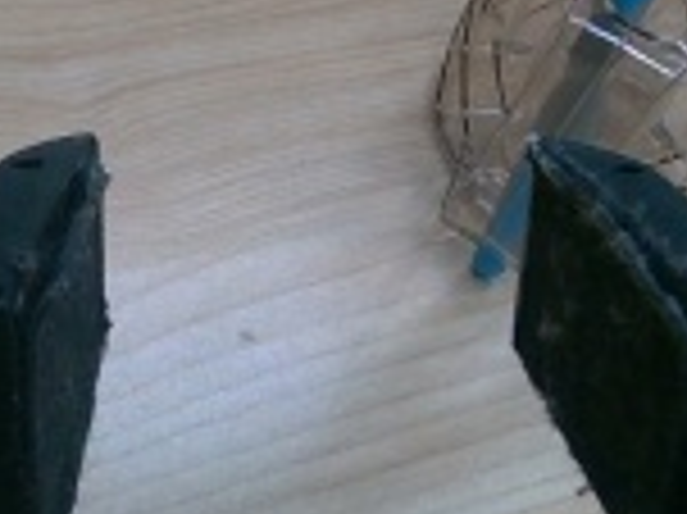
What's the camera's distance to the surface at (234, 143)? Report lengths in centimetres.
Approx. 23.7 cm
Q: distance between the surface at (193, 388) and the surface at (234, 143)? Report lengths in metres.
Approx. 0.065 m
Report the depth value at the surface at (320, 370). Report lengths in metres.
Approx. 0.212 m
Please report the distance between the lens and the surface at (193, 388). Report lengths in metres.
Approx. 0.201 m
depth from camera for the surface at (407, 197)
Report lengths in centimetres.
Approx. 24.4 cm
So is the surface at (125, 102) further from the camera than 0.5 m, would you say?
No
